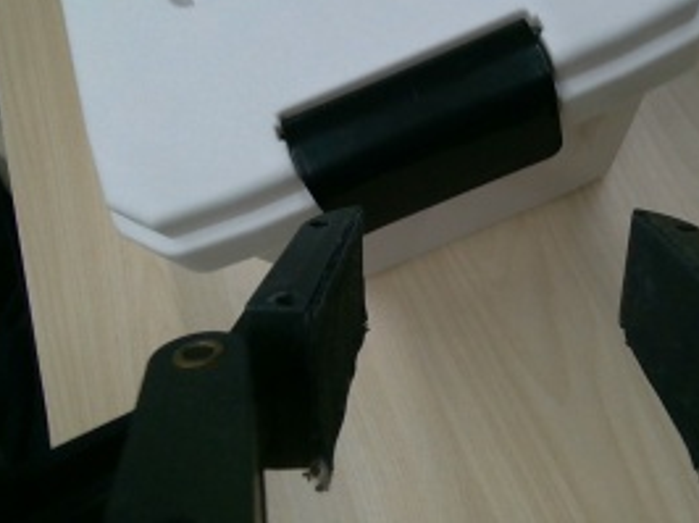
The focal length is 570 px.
Before I do anything, I need to know how wide the black latch seen at 448,124 is. In millimetres, please.
36 millimeters or so.
real length of the black latch seen at 448,124? In millimetres, please.
Best guess, 67 millimeters.
Looking at this photo, what's the depth of the black latch seen at 448,124? In millimetres, please.
I'd say 143 millimeters.
